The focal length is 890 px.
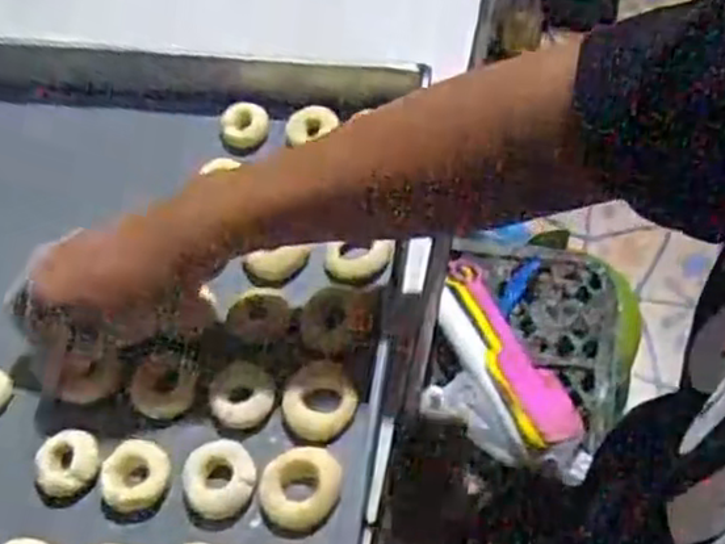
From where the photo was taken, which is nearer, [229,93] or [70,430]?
[70,430]

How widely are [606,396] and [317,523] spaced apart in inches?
11.80

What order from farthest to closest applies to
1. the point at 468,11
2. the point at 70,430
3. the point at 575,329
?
the point at 468,11
the point at 575,329
the point at 70,430

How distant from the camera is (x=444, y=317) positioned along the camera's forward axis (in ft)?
2.478

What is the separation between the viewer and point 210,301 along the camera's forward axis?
610 mm

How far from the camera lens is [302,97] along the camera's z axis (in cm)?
67.8

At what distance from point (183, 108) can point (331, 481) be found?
314 millimetres

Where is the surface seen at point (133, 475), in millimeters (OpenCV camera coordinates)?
(-141, 126, 576)

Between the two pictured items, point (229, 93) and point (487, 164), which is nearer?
point (487, 164)

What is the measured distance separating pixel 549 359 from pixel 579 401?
4.4 cm

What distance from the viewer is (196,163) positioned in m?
0.722

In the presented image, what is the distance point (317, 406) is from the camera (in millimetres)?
572

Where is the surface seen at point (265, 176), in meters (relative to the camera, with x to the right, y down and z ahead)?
(-0.053, -0.054, 0.514)

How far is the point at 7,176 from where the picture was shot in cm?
72.9

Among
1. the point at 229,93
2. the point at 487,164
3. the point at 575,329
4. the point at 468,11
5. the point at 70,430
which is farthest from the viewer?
the point at 468,11

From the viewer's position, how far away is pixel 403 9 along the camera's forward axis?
87.0cm

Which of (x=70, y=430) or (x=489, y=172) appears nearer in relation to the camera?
(x=489, y=172)

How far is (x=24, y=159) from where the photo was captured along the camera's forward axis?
725 millimetres

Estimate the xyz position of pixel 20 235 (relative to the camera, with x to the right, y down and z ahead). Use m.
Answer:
(-0.270, -0.029, 0.750)

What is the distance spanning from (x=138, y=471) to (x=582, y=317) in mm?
391

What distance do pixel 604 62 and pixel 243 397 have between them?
324 millimetres

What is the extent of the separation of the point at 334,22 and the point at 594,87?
53.1 cm

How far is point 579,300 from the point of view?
773 mm
